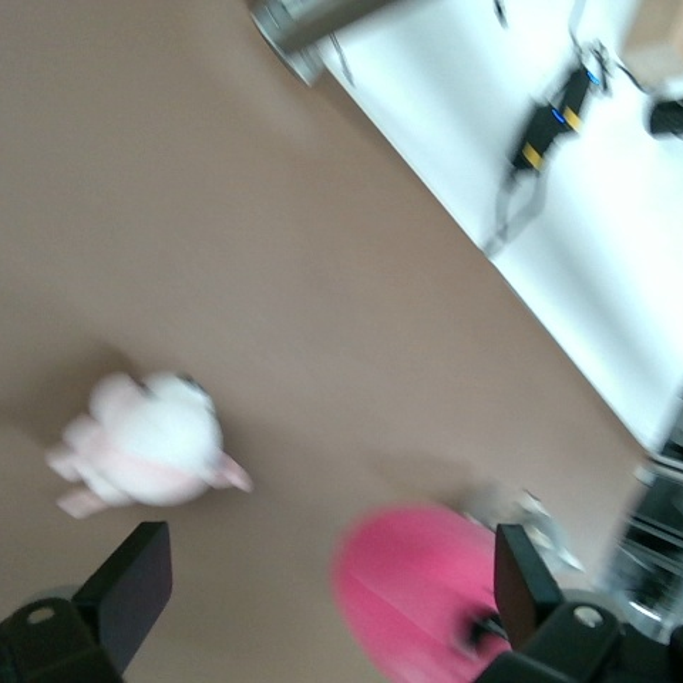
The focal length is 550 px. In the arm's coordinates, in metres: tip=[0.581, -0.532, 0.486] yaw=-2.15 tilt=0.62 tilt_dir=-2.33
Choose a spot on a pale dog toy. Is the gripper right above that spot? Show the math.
Pale dog toy: pixel (145, 447)
Spot straight below the gripper: (80, 338)
Gap right in the picture: about 0.019 m
Gap up in the picture: about -0.070 m
Picture right, in the arm's axes = (cos(yaw), sin(yaw)) = (cos(-2.15), sin(-2.15)) = (-0.547, -0.837)
Picture up, in the arm's axes = (-sin(yaw), cos(yaw)) = (0.837, -0.547)
Move = gap right * picture right + gap up * picture up = 0.019 * (-0.547, -0.837) + (-0.070) * (0.837, -0.547) = (-0.069, 0.022) m
Target = tip + move = (0.581, -0.532) + (-0.069, 0.022) = (0.512, -0.510) m
Length of the move = sqrt((-0.069)^2 + 0.022^2) = 0.072 m
Lined up (within 0.02 m)? 0.072 >= 0.02, so no
